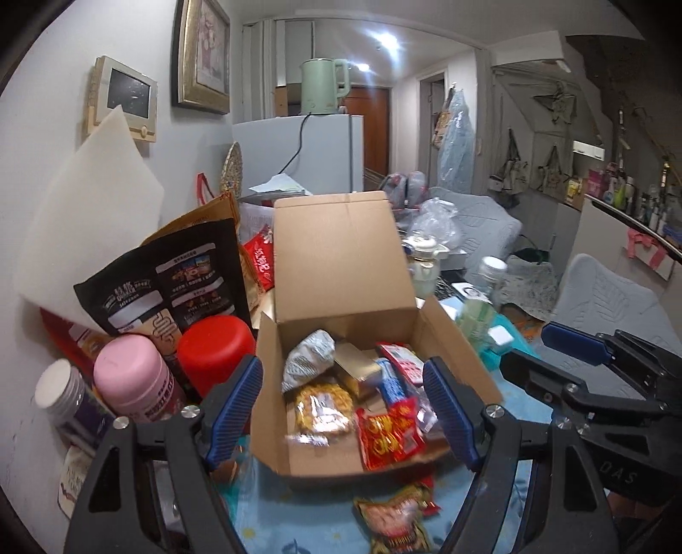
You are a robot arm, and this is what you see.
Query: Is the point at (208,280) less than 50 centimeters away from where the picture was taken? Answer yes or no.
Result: yes
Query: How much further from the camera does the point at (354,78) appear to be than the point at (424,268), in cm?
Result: 223.7 centimeters
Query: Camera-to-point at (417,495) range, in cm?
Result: 20.2 centimeters
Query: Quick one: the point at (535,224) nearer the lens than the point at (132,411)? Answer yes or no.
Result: no
